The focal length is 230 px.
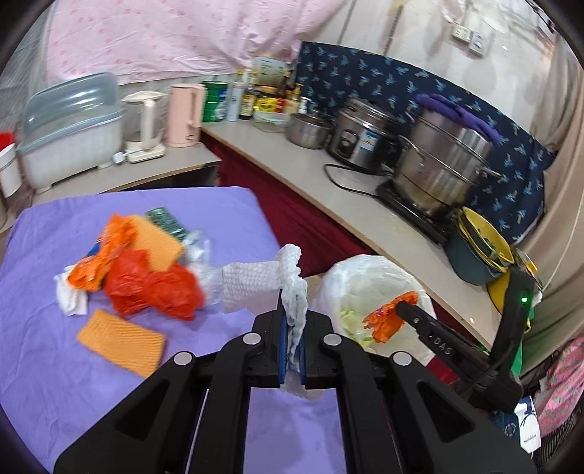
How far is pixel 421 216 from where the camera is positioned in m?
0.60

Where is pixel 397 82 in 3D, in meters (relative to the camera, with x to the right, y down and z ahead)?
(0.460, -0.679, 0.734)

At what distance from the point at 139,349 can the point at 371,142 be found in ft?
2.83

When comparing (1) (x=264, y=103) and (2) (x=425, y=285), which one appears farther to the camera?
(1) (x=264, y=103)

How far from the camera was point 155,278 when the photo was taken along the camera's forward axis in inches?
9.69

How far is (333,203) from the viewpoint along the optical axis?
0.58m

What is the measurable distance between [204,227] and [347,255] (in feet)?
1.27

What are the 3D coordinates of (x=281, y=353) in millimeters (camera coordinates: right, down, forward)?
(-4, 42, 72)

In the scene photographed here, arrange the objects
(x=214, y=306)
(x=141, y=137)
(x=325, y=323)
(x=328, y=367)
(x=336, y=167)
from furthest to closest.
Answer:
1. (x=336, y=167)
2. (x=141, y=137)
3. (x=214, y=306)
4. (x=325, y=323)
5. (x=328, y=367)

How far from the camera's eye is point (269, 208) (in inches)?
31.35

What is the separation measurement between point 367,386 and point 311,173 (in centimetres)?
67.0

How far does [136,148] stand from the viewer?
0.58 meters

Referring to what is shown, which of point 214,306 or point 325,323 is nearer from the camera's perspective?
point 325,323

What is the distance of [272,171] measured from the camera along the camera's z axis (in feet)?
2.06

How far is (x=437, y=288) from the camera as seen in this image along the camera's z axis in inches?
17.30

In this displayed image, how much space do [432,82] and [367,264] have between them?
2.760ft

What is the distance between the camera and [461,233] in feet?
1.61

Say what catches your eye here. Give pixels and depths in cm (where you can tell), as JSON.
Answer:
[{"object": "purple tabletop", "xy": [47, 350]}, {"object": "soft white paper towel", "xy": [263, 284], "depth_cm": 14.0}]
